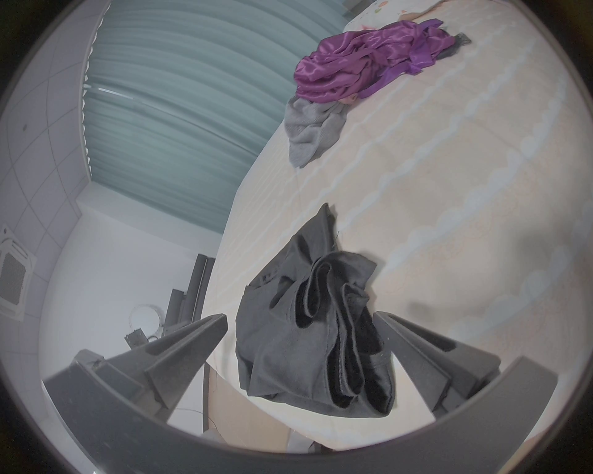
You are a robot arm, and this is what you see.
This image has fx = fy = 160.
Tell me the distance from the camera to the surface at 163,278. Answer in meters. Tell me briefly. -> About 1.92m.
Is it the case that the surface at 228,181 lies farther from the camera than the surface at 202,236? True or false? -> false
How far does the surface at 179,182 lie from the point of view of this shot? Answer in meters. Tell me briefly. -> Its depth is about 1.73m.
I need to know: is the surface at 212,181 over 0.75m from the camera? True or false? -> true
The surface at 228,181 from the surface at 163,278, distance? Answer in meters. Tell me briefly. -> About 1.73m apart.
How far off is the surface at 435,226 from whoever took this picture? Answer in meters. Tell me briefly. -> It's about 0.10m away.
